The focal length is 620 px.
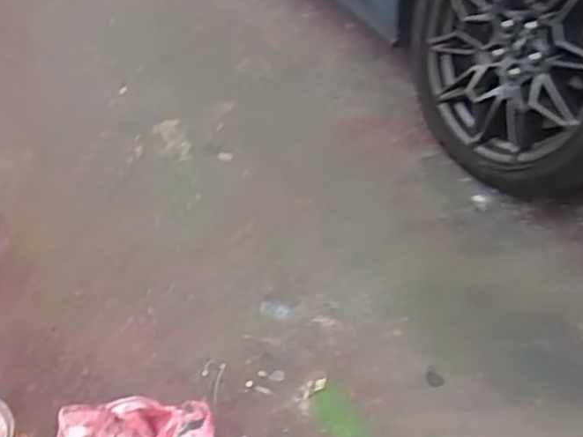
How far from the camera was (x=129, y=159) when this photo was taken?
170.6 cm

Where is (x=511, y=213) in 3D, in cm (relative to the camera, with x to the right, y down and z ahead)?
(54.2, -0.9, 158.0)

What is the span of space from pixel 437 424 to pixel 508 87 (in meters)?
0.852

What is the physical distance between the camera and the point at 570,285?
139.9 centimetres

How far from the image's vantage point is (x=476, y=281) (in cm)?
139.1

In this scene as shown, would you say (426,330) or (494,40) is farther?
(494,40)

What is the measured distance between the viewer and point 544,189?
147.6cm

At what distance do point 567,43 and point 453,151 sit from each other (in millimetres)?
394

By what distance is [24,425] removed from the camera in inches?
41.49

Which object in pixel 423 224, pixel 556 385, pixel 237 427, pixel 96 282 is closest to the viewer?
pixel 237 427

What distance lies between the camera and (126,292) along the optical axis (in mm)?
1297

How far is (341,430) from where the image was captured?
1.063 m

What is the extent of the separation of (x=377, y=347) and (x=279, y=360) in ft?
0.646

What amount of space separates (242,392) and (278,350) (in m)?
0.118

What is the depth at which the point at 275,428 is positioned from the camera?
106.9 centimetres

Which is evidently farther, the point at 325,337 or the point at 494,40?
the point at 494,40

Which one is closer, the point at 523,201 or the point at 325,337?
the point at 325,337

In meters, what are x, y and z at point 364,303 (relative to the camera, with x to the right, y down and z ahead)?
(0.151, 0.179, 1.291)

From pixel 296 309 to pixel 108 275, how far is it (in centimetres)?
43.1

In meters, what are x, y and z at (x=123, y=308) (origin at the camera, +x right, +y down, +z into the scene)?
(-0.352, 0.190, 1.259)

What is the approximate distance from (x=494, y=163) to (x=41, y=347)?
1142mm

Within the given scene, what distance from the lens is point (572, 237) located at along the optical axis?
5.023 feet

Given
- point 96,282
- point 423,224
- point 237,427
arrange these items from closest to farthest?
point 237,427
point 96,282
point 423,224
